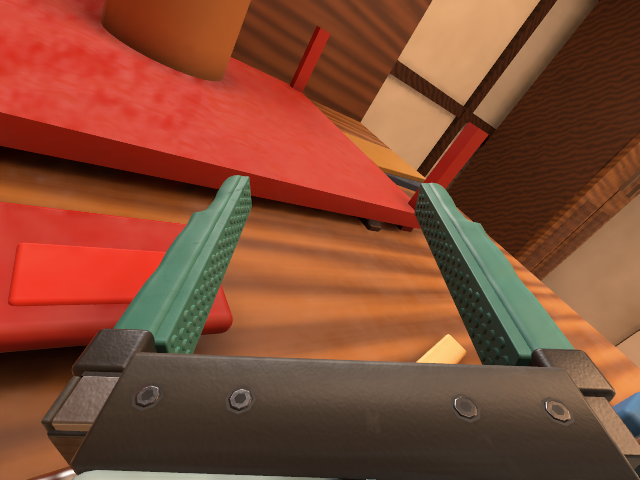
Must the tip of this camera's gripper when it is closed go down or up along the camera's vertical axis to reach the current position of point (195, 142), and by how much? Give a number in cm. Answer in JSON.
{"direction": "up", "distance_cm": 7.4}

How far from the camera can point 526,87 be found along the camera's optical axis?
2491 millimetres

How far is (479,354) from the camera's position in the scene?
9.6 centimetres

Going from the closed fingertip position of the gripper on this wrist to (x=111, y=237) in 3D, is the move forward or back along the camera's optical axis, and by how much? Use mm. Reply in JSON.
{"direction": "forward", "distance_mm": 30}

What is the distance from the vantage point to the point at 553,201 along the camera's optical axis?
2137 millimetres

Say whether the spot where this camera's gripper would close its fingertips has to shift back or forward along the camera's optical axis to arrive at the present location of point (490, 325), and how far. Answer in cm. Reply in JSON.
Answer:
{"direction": "back", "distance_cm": 7.4}

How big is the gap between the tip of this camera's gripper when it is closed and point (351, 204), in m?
0.279

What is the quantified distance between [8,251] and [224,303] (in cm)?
10.4

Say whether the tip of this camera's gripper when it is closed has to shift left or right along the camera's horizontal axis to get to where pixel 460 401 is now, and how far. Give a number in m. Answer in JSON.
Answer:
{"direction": "right", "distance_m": 0.016}

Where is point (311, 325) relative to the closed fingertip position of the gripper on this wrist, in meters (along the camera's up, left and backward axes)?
(-0.091, 0.014, -0.108)

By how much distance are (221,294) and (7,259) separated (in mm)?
100

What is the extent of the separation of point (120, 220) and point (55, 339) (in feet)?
0.283

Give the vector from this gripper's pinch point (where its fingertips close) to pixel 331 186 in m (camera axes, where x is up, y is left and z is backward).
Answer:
(0.046, -0.008, -0.264)

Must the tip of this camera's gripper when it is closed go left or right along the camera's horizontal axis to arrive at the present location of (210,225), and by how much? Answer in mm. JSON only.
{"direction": "left", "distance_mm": 46}

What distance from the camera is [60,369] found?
16.3 cm

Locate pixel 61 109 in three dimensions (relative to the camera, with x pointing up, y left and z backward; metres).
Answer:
(0.100, 0.199, -0.262)

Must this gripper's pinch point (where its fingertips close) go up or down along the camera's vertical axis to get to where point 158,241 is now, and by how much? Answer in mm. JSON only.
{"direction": "down", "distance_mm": 23}

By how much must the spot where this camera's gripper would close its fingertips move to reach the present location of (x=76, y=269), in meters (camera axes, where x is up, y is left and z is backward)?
(-0.036, 0.126, -0.001)

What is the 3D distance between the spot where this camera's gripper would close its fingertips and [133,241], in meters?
0.125

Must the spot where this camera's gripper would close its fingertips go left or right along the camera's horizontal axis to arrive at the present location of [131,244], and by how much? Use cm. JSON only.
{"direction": "left", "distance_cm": 11.8}
